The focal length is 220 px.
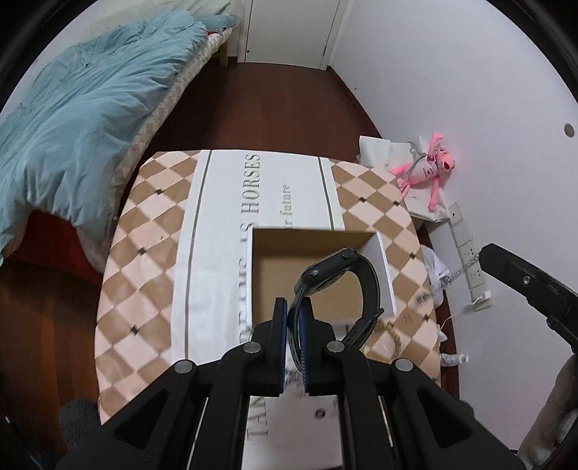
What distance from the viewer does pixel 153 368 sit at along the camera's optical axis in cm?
22.3

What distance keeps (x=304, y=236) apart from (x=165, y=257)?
0.208 meters

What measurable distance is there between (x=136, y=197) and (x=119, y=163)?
0.414 feet

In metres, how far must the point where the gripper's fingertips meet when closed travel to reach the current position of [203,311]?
0.194

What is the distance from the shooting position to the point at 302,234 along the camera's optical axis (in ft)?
0.944

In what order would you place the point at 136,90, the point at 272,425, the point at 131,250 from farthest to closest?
the point at 136,90 → the point at 131,250 → the point at 272,425

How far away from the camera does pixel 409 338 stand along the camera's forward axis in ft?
1.007

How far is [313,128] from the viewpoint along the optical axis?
1.232 metres

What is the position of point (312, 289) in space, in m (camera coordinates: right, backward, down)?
(0.012, -0.118, 0.024)

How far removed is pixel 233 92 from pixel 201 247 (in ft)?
5.010

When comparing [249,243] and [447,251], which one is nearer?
[249,243]

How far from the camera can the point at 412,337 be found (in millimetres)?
308

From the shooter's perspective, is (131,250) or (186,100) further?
(186,100)

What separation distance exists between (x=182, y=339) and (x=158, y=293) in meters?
0.074

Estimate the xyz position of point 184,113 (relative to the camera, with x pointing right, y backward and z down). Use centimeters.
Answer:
(-68.0, -111.8, -85.0)

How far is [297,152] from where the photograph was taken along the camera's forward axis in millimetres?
1103

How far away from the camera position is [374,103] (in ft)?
3.946

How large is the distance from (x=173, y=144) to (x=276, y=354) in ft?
4.097

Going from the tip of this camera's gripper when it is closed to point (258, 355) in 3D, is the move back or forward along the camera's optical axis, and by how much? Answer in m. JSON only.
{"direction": "back", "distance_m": 0.057}

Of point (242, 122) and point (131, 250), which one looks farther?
point (242, 122)

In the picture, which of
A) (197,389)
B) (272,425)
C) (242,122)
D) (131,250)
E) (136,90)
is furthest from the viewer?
(242,122)

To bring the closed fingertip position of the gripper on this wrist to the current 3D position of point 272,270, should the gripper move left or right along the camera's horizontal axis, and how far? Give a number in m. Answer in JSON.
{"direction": "left", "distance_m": 0.025}

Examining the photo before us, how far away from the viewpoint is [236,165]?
39.7cm

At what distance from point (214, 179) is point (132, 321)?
27.8 centimetres

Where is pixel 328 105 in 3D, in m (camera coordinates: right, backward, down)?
(0.286, -1.422, -1.065)

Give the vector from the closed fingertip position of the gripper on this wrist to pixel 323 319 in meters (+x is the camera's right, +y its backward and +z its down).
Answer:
(0.046, -0.167, 0.069)

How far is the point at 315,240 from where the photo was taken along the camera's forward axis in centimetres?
30.6
